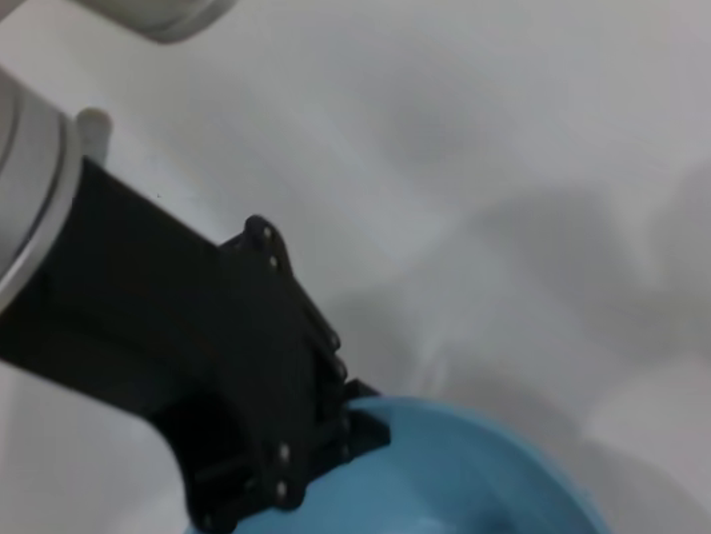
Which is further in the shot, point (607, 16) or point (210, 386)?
point (607, 16)

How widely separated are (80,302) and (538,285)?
0.244 meters

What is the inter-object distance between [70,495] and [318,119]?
23.5cm

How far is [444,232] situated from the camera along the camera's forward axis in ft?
1.291

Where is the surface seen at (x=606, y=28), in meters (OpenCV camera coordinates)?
(0.128, -0.122, 0.419)

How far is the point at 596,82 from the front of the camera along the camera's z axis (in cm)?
40.6

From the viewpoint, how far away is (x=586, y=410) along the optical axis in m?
0.342

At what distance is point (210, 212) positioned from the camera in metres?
0.446

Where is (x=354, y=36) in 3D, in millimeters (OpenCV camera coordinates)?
(-1, -134, 469)

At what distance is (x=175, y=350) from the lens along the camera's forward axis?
0.616ft

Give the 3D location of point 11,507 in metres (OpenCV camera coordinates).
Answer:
(-0.173, 0.121, 0.406)

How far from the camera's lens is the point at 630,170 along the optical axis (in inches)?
14.91

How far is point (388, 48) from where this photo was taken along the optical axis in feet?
1.499

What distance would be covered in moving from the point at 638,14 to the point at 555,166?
97 millimetres

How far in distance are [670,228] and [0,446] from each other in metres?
0.348

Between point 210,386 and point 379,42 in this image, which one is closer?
point 210,386

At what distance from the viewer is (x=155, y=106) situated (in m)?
0.495

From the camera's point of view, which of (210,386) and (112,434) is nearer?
(210,386)

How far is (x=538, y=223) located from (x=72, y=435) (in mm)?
257

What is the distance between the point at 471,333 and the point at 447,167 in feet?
0.297

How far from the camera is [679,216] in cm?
36.1
